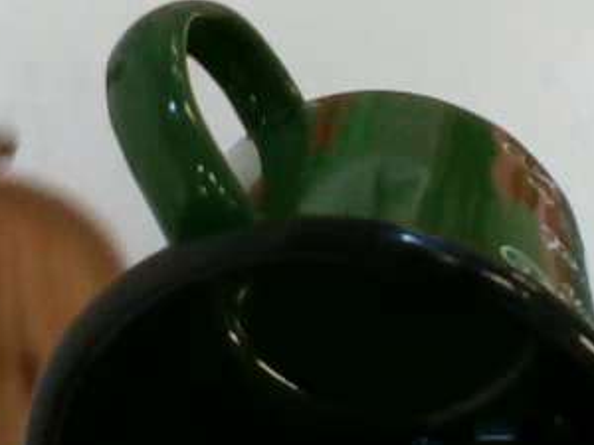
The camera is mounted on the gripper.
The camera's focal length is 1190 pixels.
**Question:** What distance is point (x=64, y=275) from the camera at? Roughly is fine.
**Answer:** roughly 49cm

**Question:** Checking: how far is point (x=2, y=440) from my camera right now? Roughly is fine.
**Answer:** roughly 45cm

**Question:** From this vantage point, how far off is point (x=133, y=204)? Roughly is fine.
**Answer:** roughly 52cm

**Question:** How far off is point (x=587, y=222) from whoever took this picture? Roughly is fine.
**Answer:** roughly 50cm

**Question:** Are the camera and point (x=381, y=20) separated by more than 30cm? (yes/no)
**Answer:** yes

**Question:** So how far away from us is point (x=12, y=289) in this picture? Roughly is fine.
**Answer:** roughly 49cm

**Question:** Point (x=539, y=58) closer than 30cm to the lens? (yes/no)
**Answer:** no

